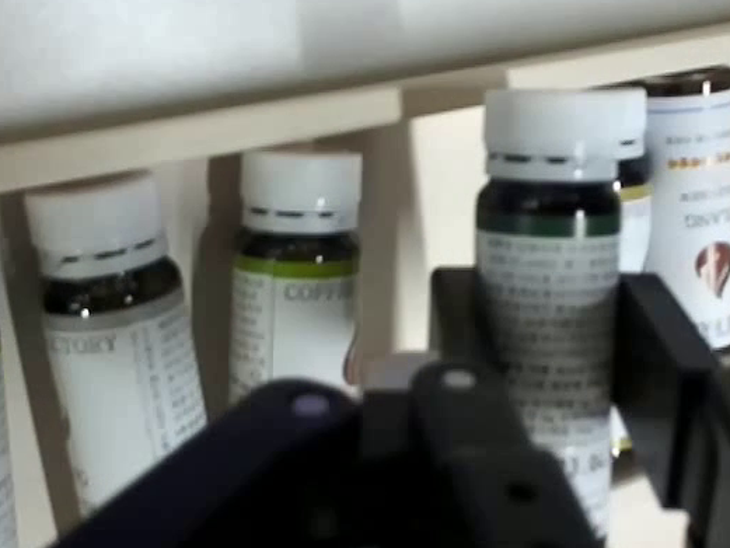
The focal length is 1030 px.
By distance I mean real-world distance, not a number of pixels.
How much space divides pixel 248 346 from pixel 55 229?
0.040 metres

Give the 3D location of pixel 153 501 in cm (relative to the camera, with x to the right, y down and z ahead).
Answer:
(-2.1, 2.2, 10.3)

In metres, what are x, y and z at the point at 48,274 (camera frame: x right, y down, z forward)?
(-0.052, 0.000, 0.169)

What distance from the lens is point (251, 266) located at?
0.182 m

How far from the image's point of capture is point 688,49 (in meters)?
0.203

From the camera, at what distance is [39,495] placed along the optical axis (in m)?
0.187

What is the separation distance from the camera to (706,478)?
13.0cm

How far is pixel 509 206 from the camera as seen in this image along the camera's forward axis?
0.160 m

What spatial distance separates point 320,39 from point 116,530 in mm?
121

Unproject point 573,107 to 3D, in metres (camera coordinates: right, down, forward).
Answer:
(0.032, -0.026, 0.157)

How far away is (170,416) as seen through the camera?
0.175 m

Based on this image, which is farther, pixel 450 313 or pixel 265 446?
pixel 450 313

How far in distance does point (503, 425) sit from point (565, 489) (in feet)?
0.060

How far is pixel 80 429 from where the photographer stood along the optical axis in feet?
0.567

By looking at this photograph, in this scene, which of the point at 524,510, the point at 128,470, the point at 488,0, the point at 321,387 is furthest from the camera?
the point at 488,0

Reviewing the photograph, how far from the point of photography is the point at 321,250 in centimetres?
18.0

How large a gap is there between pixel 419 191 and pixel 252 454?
0.110 meters

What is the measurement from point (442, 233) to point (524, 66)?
4.2 centimetres

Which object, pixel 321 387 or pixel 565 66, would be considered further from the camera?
pixel 565 66

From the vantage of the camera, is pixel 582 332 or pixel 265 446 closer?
pixel 265 446

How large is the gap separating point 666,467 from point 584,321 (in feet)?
0.089

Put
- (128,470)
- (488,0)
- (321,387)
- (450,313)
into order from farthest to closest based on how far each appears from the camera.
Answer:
(488,0)
(128,470)
(450,313)
(321,387)

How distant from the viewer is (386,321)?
0.214 meters
